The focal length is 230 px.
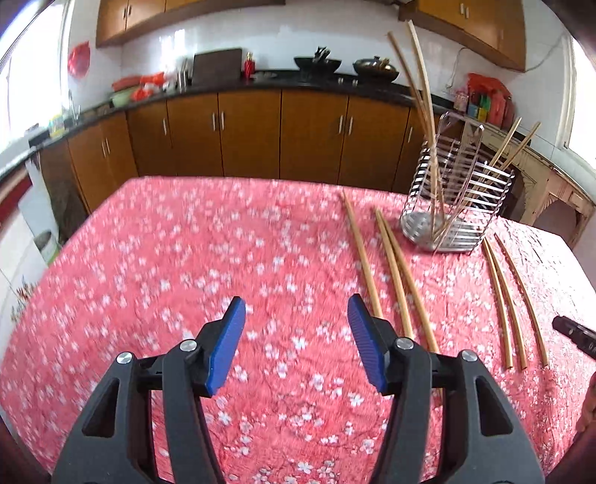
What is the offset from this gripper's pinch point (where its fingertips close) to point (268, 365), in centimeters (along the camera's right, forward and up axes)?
(-2.1, 2.4, -5.9)

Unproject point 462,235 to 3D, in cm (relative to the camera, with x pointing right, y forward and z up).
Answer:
(24.4, 27.5, 1.0)

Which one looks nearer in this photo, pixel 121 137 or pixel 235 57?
pixel 121 137

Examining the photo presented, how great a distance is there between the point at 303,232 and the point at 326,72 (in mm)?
1397

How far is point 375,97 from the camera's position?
3.471 ft

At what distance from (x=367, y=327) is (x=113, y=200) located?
1.447 ft

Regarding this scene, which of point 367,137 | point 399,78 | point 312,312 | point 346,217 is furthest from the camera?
point 399,78

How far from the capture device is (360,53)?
4.120 ft

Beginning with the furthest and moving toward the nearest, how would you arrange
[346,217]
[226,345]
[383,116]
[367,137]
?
1. [367,137]
2. [383,116]
3. [346,217]
4. [226,345]

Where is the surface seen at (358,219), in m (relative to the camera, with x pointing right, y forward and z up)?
(0.083, 0.304, 0.031)

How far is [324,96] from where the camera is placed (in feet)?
3.578

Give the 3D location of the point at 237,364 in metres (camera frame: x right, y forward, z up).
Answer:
(-0.045, 0.153, -0.093)

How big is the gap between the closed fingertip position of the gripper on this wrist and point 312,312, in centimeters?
7.0

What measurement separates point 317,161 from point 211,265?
1263 mm

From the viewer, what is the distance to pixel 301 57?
109.3 cm

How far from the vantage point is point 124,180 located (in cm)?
128.8

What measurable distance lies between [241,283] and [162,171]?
164.6cm

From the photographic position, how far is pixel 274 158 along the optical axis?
4.454ft

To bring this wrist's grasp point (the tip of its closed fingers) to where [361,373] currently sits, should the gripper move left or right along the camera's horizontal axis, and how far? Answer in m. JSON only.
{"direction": "right", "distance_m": 0.049}

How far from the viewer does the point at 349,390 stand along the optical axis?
141 millimetres

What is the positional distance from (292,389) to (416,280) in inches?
6.76

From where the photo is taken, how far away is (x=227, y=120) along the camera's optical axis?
1197mm

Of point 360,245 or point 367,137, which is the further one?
point 367,137

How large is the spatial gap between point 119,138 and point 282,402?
1.788m

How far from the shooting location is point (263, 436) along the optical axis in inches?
4.41

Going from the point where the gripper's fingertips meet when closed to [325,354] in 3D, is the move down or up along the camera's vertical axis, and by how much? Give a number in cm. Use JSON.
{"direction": "down", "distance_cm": 5.4}

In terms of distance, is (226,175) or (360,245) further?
(226,175)
